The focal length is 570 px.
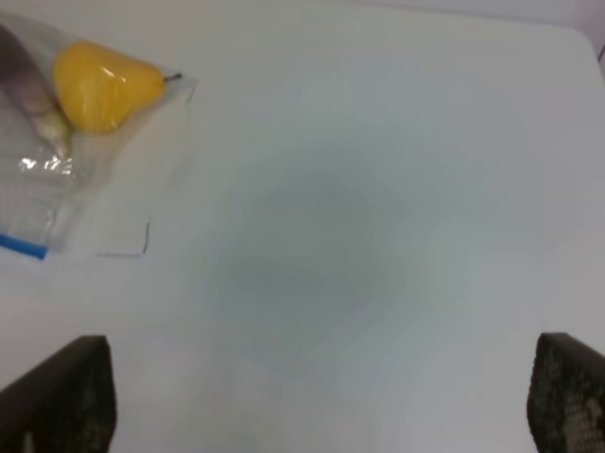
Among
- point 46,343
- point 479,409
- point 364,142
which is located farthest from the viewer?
point 364,142

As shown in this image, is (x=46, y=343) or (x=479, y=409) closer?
(x=46, y=343)

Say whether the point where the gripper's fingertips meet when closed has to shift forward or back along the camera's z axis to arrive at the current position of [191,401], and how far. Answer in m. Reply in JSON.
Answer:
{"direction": "forward", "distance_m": 0.257}

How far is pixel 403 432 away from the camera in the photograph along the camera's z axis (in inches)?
14.76

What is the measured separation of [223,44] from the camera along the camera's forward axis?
0.60 meters

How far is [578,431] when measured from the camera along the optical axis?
0.355ft

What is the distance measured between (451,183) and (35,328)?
35.1 centimetres

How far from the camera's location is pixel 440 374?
1.316ft

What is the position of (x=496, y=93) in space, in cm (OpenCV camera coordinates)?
(19.5, -13.6, 58.9)

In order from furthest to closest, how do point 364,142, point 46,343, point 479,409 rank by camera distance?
point 364,142 → point 479,409 → point 46,343

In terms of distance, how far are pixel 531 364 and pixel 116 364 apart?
0.29 metres

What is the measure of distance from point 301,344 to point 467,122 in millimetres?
289

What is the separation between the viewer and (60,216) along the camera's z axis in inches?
18.03

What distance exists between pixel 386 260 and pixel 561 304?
13.6cm

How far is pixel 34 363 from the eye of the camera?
98 millimetres

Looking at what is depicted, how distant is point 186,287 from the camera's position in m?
0.43

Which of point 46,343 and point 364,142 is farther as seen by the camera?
point 364,142

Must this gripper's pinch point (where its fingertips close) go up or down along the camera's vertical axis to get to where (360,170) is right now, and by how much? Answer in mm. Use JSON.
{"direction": "up", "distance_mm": 81}

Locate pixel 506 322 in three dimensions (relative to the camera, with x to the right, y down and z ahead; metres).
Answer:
(0.150, 0.071, 0.431)

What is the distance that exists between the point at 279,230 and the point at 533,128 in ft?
0.91

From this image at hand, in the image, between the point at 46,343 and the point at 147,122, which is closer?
the point at 46,343

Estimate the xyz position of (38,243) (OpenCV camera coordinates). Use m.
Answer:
(-0.203, 0.012, 0.442)

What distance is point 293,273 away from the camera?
1.451ft

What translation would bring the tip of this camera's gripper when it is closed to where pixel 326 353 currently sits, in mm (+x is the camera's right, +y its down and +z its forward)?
(13, 59, 284)

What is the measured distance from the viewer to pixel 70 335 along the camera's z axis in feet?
0.36

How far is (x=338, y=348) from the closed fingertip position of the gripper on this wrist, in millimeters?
293

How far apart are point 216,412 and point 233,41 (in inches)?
15.53
